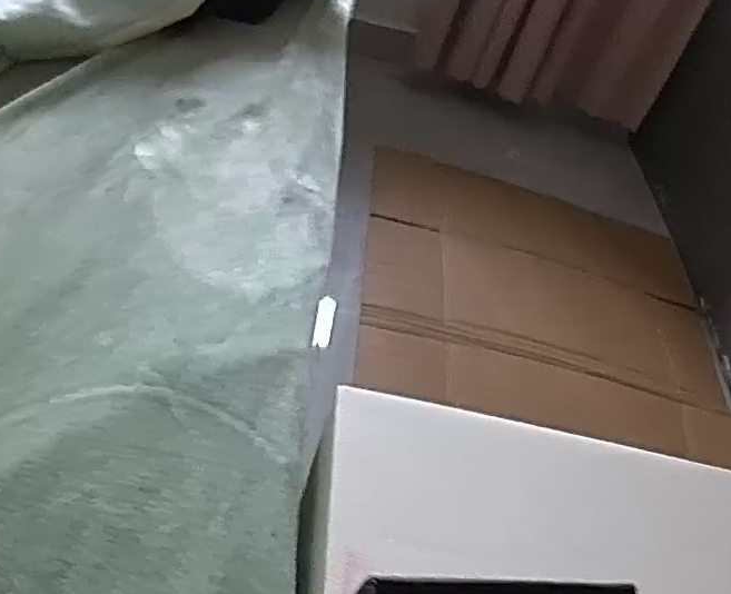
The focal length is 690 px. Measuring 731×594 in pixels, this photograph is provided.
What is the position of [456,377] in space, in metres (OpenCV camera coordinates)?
(0.128, 0.112, 0.953)

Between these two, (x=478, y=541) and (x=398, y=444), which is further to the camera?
(x=398, y=444)

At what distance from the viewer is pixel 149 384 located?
0.946ft

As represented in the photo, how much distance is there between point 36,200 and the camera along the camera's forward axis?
36.7 centimetres

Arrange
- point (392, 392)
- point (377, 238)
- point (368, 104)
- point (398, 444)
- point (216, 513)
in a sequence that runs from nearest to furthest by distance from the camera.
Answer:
point (216, 513), point (398, 444), point (392, 392), point (377, 238), point (368, 104)

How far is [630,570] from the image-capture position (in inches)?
11.21

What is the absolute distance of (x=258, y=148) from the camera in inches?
18.06

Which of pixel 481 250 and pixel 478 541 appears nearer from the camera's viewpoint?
pixel 478 541

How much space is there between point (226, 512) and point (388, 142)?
46.86 inches

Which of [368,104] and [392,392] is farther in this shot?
[368,104]

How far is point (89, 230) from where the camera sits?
0.357 meters

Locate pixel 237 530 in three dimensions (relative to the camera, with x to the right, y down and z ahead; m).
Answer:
(-0.051, 0.090, 0.255)

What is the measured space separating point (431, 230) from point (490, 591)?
1.013 meters

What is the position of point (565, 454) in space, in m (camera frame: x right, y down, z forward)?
(0.100, 0.075, 0.324)

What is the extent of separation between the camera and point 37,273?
0.326 metres

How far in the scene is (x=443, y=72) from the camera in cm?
156.6

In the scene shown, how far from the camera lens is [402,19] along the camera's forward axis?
1.594 meters

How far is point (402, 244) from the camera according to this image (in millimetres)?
1144

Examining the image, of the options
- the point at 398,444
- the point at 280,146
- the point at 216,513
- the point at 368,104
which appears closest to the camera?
the point at 216,513

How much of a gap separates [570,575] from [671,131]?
1.495 metres

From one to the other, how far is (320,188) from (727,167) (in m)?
1.135

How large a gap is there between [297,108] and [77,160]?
0.180m

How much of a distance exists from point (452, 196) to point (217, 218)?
3.094 feet
